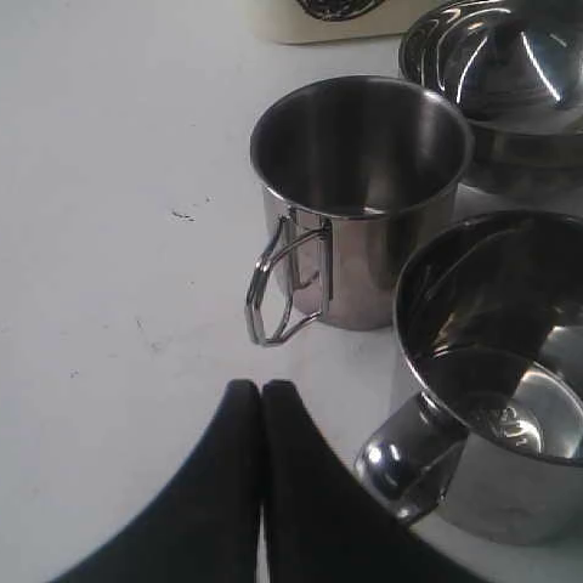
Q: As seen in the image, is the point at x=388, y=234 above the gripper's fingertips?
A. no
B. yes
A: B. yes
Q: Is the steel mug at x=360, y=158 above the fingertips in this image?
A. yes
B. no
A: A. yes
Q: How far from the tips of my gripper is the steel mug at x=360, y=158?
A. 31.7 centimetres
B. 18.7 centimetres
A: B. 18.7 centimetres
